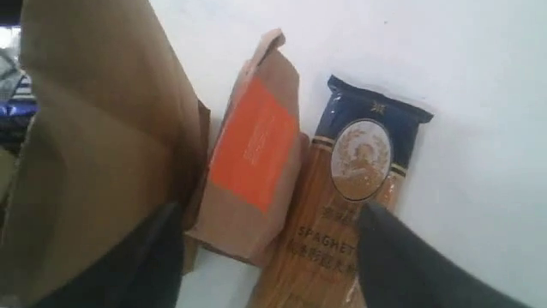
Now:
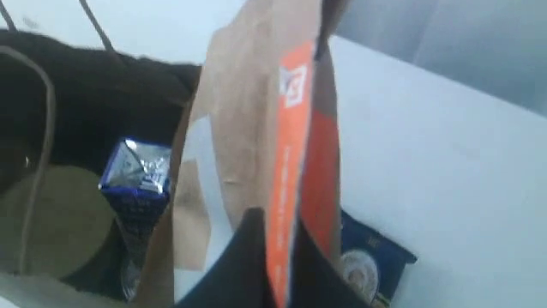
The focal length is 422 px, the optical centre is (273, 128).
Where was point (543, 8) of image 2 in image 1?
out of view
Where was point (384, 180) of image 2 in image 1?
[382, 31]
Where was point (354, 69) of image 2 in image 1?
out of view
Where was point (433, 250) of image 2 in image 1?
[450, 103]
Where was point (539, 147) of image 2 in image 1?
out of view
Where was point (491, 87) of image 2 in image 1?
out of view
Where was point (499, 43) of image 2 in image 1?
out of view
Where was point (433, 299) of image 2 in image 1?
[455, 159]
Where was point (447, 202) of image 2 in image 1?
[461, 45]
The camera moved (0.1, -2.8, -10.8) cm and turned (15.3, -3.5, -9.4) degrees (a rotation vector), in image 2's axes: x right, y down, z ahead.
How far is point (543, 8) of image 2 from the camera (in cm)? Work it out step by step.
Match in image 1: out of view, so can't triangulate
Depth by eye ≈ 59.0 cm
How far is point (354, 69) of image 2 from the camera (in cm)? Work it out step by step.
Match in image 1: out of view, so can't triangulate
Depth by eye ≈ 65.1 cm
